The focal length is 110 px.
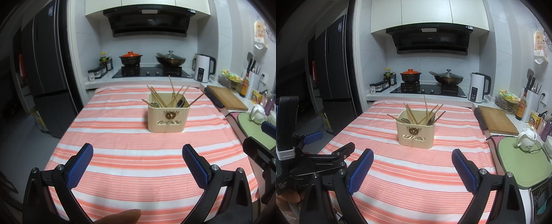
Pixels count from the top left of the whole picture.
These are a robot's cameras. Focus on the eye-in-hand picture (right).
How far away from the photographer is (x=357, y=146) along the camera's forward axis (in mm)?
473

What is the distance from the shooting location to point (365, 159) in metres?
0.10

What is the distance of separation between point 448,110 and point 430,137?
16.93 inches

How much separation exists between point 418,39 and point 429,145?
114.7 centimetres

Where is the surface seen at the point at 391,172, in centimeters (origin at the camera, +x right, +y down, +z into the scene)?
(-7.8, 19.8, 35.4)

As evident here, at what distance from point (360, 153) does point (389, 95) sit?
2.261 feet

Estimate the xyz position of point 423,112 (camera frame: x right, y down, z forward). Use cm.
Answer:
(5.3, -3.4, 51.1)

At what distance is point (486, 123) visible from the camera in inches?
18.60

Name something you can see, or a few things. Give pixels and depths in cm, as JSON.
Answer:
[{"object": "hood", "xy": [429, 39], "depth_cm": 94.1}]

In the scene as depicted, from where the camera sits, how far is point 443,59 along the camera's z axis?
3.797 ft

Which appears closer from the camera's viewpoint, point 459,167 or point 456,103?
point 459,167

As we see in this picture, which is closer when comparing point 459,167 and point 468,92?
point 459,167

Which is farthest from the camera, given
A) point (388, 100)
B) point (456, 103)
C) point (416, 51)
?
point (416, 51)

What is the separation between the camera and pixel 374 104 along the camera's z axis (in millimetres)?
948

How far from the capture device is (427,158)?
41.2cm

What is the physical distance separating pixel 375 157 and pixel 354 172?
1.245 feet

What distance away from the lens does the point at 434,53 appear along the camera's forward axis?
1.15 m

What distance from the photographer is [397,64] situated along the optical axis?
1.34 meters
